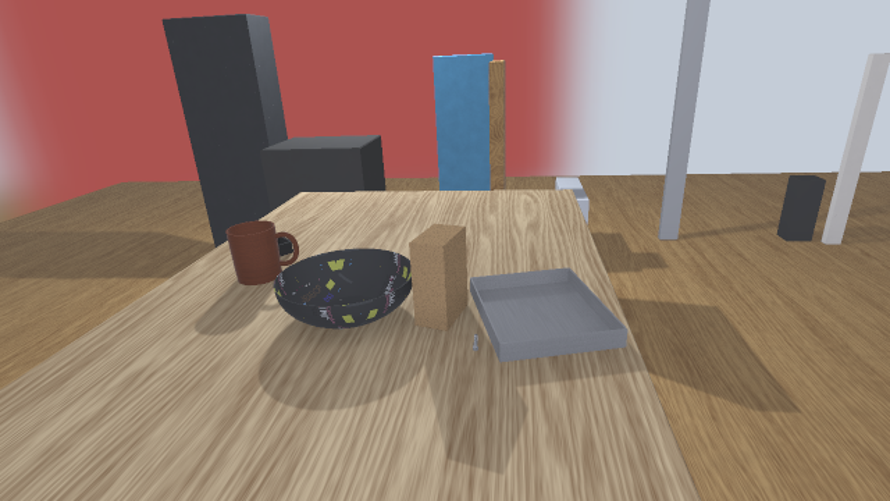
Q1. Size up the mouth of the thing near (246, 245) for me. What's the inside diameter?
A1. 80 mm.

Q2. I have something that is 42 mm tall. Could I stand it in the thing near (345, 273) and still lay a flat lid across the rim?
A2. Yes.

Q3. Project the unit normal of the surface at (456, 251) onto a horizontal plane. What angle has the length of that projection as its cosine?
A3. 0 degrees.

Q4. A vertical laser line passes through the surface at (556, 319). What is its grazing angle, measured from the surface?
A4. 90 degrees.

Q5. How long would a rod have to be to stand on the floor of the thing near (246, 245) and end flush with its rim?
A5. 96 mm.

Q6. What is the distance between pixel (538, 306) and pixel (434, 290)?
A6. 180 mm.

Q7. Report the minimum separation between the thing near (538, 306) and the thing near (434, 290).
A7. 12 mm.

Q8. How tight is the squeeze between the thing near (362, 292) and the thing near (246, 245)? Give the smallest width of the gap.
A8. 94 mm.

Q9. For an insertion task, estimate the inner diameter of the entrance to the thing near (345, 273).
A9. 214 mm.

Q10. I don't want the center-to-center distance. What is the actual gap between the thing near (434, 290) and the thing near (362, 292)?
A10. 12 mm.

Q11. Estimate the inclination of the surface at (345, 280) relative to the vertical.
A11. 52 degrees.

